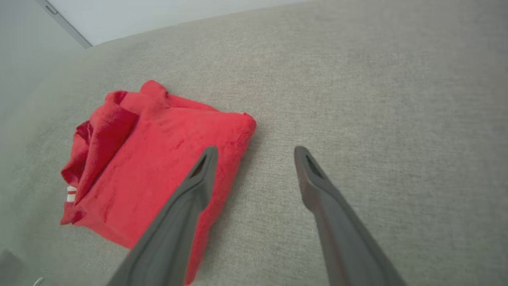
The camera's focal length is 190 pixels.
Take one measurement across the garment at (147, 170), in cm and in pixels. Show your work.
Real size ≈ 16.6 cm
Edge pixels: (118, 243), (178, 97)
Size in pixels = √((178 − 118)² + (243 − 97)²) = 158 px
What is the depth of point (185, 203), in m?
0.073
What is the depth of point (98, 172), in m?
0.179
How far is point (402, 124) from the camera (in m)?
0.162
